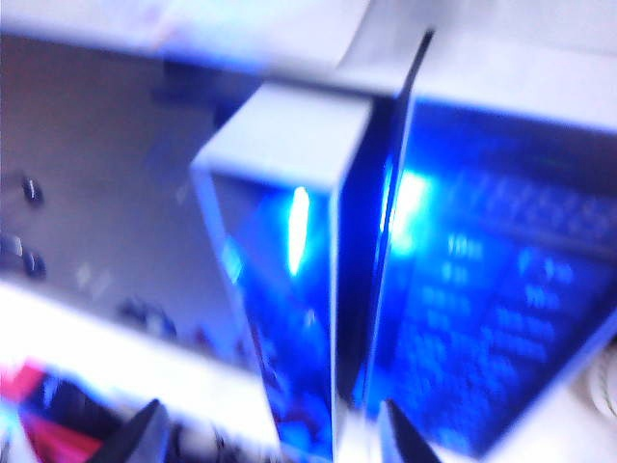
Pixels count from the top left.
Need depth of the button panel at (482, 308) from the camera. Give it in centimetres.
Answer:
15.9 centimetres.
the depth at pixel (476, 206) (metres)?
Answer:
0.128 metres.
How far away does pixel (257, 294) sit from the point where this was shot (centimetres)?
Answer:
14.1 centimetres.
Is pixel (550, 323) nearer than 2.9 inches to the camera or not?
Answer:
Nope.
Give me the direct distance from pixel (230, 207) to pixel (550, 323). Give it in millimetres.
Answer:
117 millimetres.
